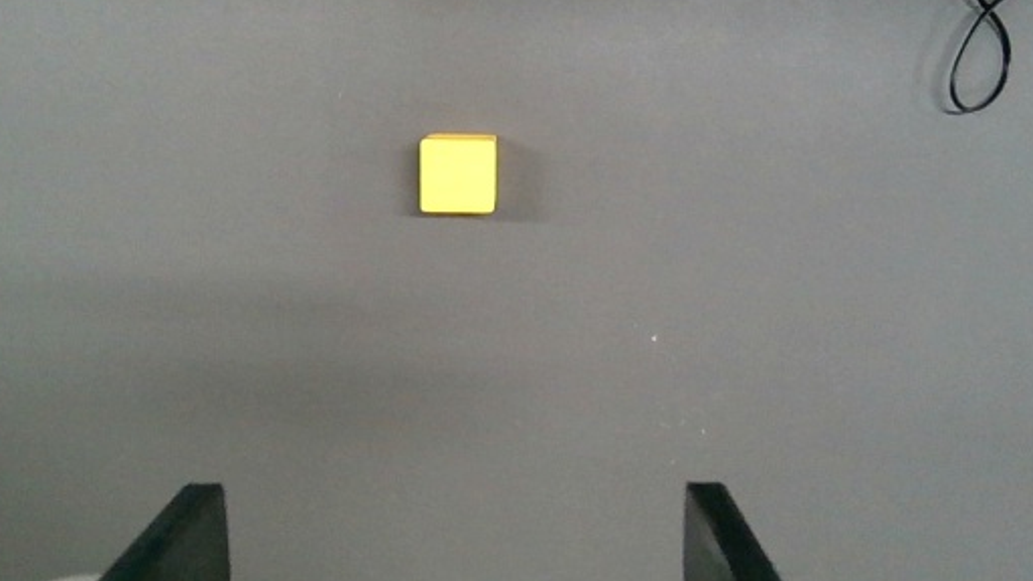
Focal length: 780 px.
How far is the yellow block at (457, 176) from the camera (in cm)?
53.0
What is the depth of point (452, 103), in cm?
57.0
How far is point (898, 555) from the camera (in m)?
0.623
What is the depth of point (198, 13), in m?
0.565
